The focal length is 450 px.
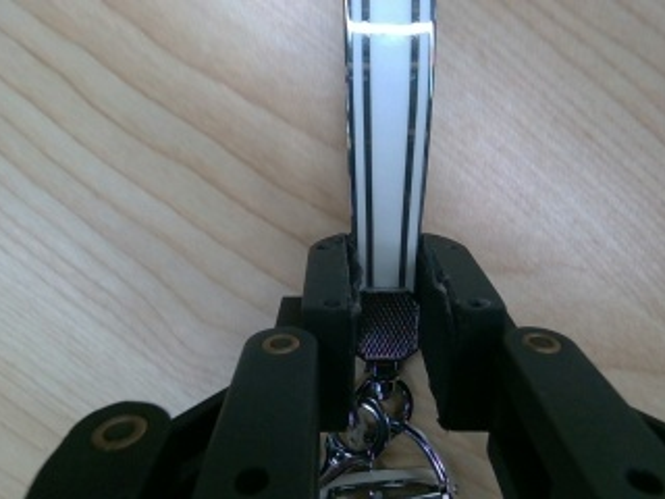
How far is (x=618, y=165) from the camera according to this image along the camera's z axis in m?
0.103

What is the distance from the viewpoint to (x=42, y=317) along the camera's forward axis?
0.117m

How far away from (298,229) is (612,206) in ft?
0.246

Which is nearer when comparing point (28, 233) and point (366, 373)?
point (366, 373)

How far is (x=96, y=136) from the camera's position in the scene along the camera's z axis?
0.363ft

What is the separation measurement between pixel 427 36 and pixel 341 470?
0.274 feet

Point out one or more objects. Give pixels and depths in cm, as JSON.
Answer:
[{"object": "white strap", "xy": [387, 146], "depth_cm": 7.8}]

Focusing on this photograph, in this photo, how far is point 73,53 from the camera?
0.357 ft

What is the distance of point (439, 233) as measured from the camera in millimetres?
106

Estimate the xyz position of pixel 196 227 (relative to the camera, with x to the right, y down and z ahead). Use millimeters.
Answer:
(-33, -5, 112)

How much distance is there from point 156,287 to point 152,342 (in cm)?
1.4

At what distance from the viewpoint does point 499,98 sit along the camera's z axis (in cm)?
10.3

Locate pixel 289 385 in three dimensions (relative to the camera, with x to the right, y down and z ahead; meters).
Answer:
(-0.006, 0.018, 0.061)

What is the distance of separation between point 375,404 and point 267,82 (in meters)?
0.077

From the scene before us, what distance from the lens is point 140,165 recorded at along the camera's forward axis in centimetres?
11.1

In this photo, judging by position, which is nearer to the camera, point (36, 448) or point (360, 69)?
point (360, 69)

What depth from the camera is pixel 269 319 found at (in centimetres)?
11.3

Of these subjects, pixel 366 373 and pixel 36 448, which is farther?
pixel 36 448
